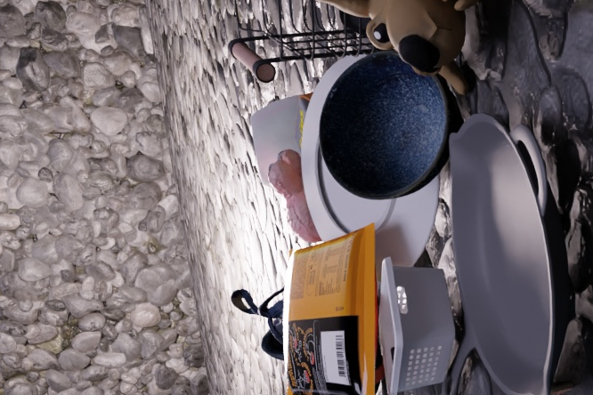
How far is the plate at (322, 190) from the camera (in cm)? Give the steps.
Opposite edges: (318, 83), (413, 265)
True size ≈ 18.9 cm
Apparent size = √((413 − 318)² + (265 − 83)²) = 205 px
Focal length ≈ 820 px
Distance = focal length × true size ÷ apparent size = 820 × 18.9 ÷ 205 = 75.6 cm
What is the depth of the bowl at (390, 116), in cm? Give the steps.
Opposite edges: (388, 52), (388, 199)
True size ≈ 11.7 cm
Apparent size = 199 − 52 = 147 px
Distance = focal length × true size ÷ apparent size = 820 × 11.7 ÷ 147 = 65.3 cm
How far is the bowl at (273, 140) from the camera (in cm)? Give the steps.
Opposite edges: (280, 99), (268, 181)
True size ≈ 9.9 cm
Apparent size = √((280 − 268)² + (181 − 99)²) = 83 px
Distance = focal length × true size ÷ apparent size = 820 × 9.9 ÷ 83 = 97.8 cm
